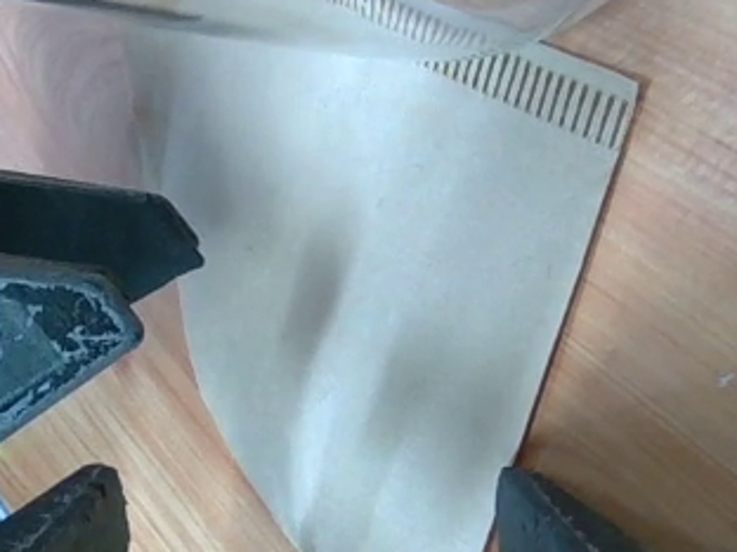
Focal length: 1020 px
**Estimate how far from the lens the surface at (27,539) is. Reply in plain English.**
Its depth is about 4.2 inches.

**How far into the scene is the surface at (617,100), counting from the camera? Reply in plain English.**
4.9 inches from the camera.

**If I'm looking through this camera, how far away is the surface at (357,251)? Reply in plain English.**
Approximately 6.6 inches.

**How much further from the camera does the surface at (31,133) appear to be than the surface at (261,211)? Reply in plain English.**
2.7 inches farther.

**Could you estimate how far the surface at (232,69) is from the camera? Reply in plain English.**
About 7.2 inches.

**For the log: distance between the surface at (232,69) and the surface at (27,539)? Reply in plain English.**
Close to 4.0 inches.

**how about the surface at (258,220), is it farther than 6 inches from the camera
Yes or no?**
yes

